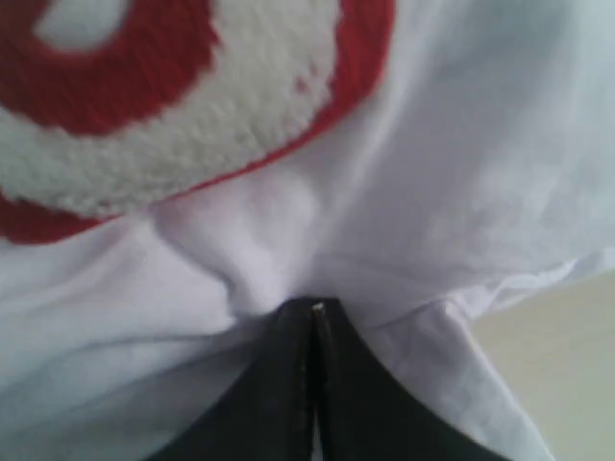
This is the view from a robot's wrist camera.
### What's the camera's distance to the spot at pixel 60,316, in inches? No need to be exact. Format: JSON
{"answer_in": 4}

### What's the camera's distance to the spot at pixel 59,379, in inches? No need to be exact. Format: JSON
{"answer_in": 4}

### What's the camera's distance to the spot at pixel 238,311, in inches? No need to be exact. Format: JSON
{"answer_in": 4}

